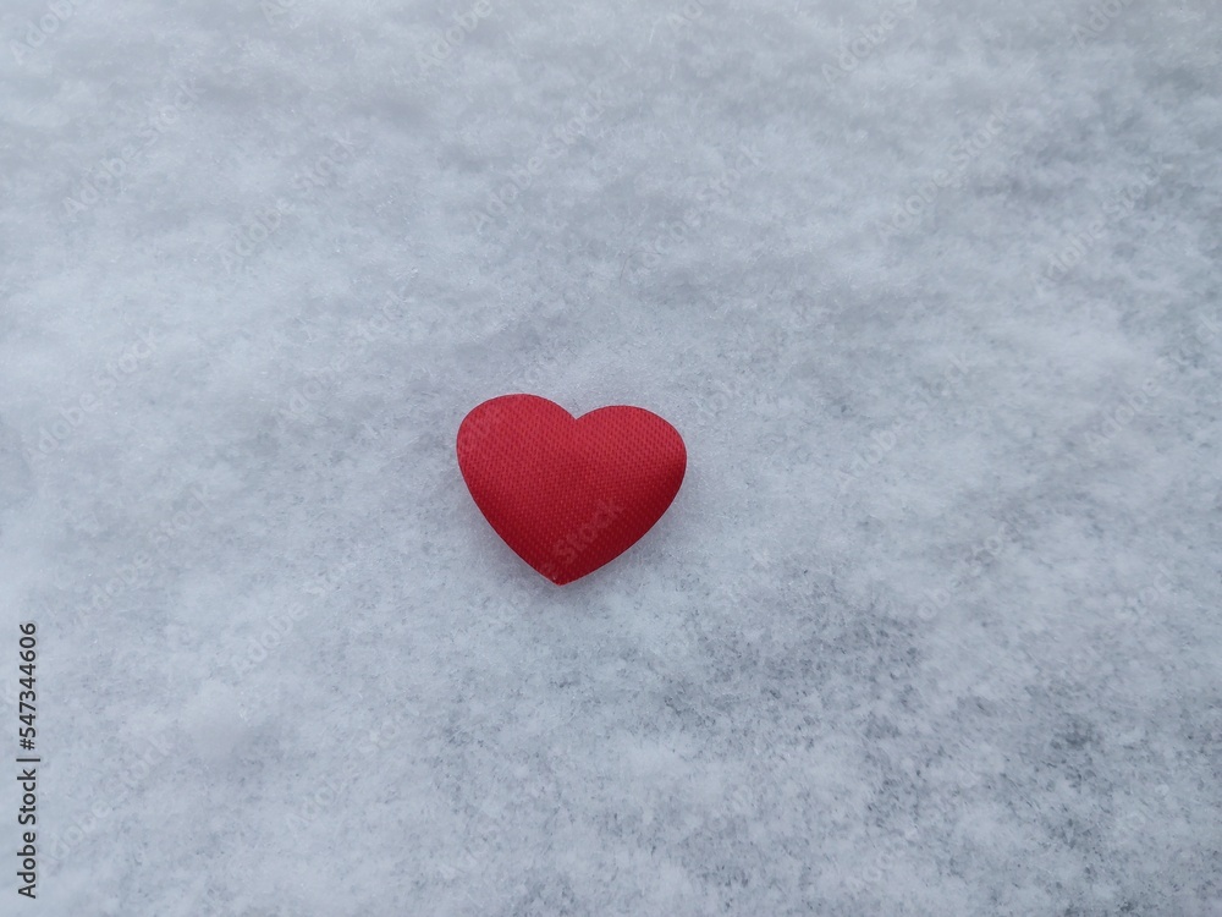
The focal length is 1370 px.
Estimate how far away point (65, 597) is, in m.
0.212
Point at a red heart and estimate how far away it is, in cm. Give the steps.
Location: (568, 478)
Edges: (458, 464), (676, 493)
Size in the image = √((676 − 458)² + (493 − 464)²) = 220 px
True size ≈ 3.3 cm
Distance = focal length × true size / size in the image = 1370 × 3.3 / 220 = 20.6 cm
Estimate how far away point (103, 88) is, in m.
0.220
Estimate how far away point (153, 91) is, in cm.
22.0
